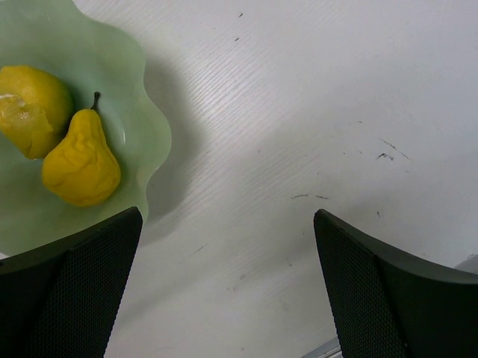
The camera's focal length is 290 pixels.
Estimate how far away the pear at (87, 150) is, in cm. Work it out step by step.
True span ~ 5.5 cm
Opposite edges: (66, 136), (120, 172)
Span in the image = sqrt((120 - 66)**2 + (172 - 136)**2) = 65 px
Depth = focal length * true span / span in the image = 290 * 5.5 / 65 = 24.5 cm
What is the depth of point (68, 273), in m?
0.088
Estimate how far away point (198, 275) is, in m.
0.306
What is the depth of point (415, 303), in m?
0.063
